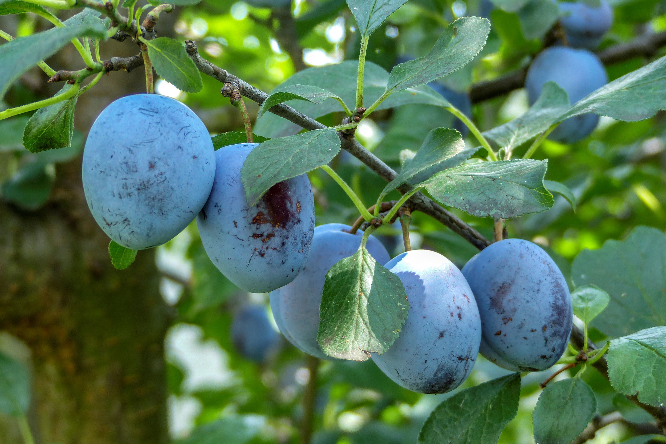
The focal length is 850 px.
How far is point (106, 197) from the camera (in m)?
0.240
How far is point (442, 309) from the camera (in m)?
0.262
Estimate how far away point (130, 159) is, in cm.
23.8
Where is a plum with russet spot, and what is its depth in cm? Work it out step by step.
Position in the image: (146, 169)
Edge pixels: (134, 248), (158, 95)
Apparent span = √((158 - 134)² + (248 - 95)²) = 155 px
Actual span ≈ 4.4 cm
Distance from the camera = focal length · actual span / apparent span = 850 · 4.4 / 155 = 24.1 cm
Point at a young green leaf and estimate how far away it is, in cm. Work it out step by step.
Position in the image: (493, 188)
Edge pixels: (419, 184), (552, 196)
Apparent span = √((552 - 419)² + (196 - 184)²) = 134 px
Actual span ≈ 3.9 cm
Distance from the camera = focal length · actual span / apparent span = 850 · 3.9 / 134 = 24.7 cm
